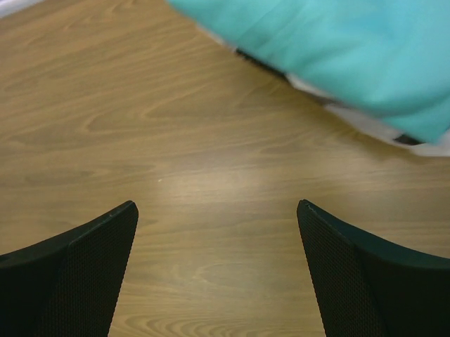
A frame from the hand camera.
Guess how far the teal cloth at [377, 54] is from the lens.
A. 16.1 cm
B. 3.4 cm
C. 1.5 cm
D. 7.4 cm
A

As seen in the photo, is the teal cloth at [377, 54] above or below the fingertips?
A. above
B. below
A

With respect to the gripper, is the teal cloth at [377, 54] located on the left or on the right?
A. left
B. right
B

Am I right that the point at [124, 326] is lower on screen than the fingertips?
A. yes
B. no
A

